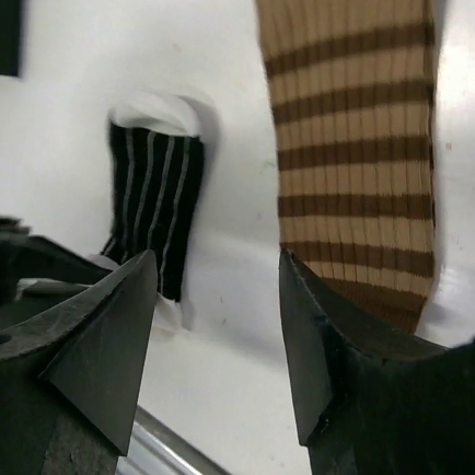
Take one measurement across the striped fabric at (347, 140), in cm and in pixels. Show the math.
Actual span ≈ 7.6 cm
Edge pixels: (277, 141), (430, 139)
Span in the image = √((430 − 277)² + (141 − 139)²) = 153 px
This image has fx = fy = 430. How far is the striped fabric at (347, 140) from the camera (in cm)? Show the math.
Depth = focal length × actual span / span in the image = 430 × 7.6 / 153 = 21.4 cm
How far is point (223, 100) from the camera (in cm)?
25.6
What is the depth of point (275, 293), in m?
0.249
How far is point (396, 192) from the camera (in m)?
0.191
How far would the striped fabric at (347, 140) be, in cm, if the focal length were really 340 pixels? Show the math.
Depth = focal length × actual span / span in the image = 340 × 7.6 / 153 = 16.9 cm
